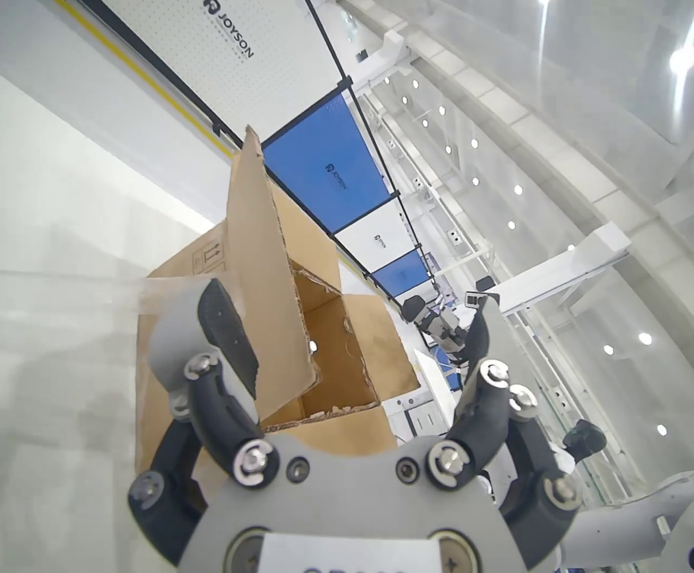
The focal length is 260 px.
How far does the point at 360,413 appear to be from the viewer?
0.363m

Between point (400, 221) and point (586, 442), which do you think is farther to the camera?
point (400, 221)

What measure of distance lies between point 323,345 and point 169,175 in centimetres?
150.5

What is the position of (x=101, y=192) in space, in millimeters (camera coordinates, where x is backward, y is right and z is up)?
(-355, -346, 132)

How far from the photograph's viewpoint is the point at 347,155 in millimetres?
2728

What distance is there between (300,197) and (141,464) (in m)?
3.016

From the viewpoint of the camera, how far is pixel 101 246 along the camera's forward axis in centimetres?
32.4

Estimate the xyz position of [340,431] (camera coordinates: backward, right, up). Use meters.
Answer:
(-0.302, -0.008, -0.170)

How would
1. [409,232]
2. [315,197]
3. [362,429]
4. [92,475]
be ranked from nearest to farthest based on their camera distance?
[92,475] < [362,429] < [315,197] < [409,232]

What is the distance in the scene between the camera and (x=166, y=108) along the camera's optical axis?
5.553 ft

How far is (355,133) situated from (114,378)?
110.98 inches

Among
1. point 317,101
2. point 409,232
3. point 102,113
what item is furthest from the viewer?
point 409,232

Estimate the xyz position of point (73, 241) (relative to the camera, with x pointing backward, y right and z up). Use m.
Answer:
(-0.296, -0.323, 0.053)

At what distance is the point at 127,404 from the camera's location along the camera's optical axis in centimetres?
27.2

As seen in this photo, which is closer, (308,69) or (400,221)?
(308,69)

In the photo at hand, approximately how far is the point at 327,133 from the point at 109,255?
2.568 metres

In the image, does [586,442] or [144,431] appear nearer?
[144,431]

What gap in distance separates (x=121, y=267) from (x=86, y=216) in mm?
77

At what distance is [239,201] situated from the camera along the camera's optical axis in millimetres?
247

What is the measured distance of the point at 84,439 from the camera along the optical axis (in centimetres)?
22.7

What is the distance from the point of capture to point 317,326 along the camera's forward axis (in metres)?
0.558

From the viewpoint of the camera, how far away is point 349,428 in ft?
1.058

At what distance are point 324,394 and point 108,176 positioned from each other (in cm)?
50.5
